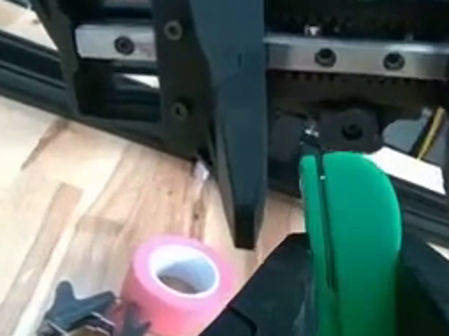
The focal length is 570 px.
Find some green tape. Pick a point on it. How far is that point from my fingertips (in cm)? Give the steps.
Where the fingertips would meet: pixel (360, 255), depth: about 10.9 cm
Green tape: pixel (349, 264), depth: about 9.2 cm
Ahead = object depth - fingertip depth = 9.2 - 10.9 = -1.7 cm
Right of the fingertips: about -0.3 cm
Down from the fingertips: about -0.1 cm
Straight-line distance = sqrt(ahead^2 + right^2 + down^2) = sqrt((-1.7)^2 + (-0.3)^2 + (-0.1)^2) = 1.7 cm
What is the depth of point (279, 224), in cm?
46.0
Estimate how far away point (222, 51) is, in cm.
13.5
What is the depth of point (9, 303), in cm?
29.1
